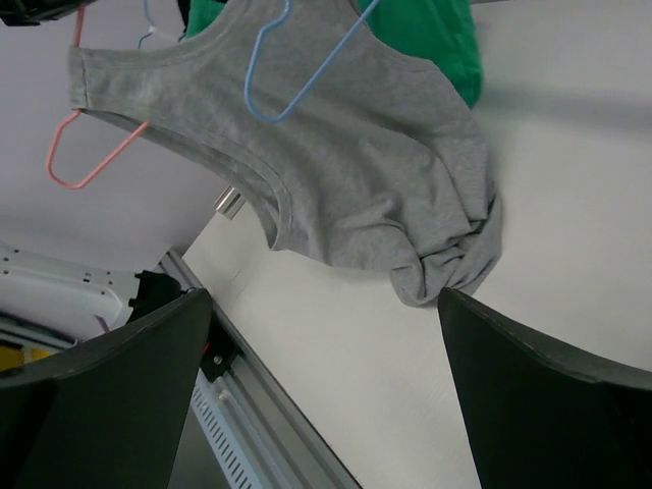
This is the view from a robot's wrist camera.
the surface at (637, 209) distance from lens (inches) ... 15.2
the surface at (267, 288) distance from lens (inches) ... 25.4
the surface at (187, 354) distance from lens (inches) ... 5.0
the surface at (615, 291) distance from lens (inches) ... 14.3
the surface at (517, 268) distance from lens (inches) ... 16.8
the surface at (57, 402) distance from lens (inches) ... 2.6
